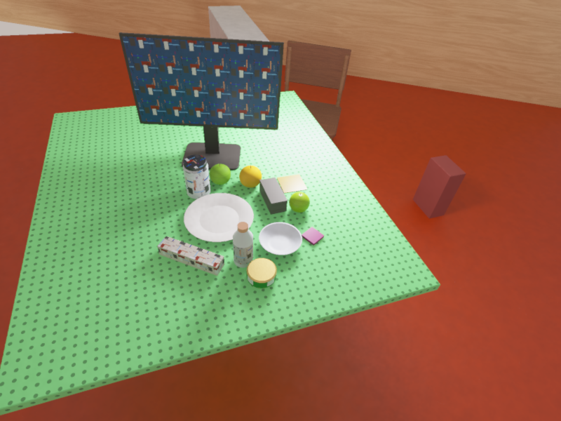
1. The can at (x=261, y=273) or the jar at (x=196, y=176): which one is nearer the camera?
It's the can.
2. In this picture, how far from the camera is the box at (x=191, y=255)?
Roughly 1017 millimetres.
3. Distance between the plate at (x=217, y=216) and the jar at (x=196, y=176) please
~146 millimetres
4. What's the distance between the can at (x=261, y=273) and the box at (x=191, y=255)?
About 207 millimetres apart.
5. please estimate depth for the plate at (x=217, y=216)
1184 millimetres from the camera.
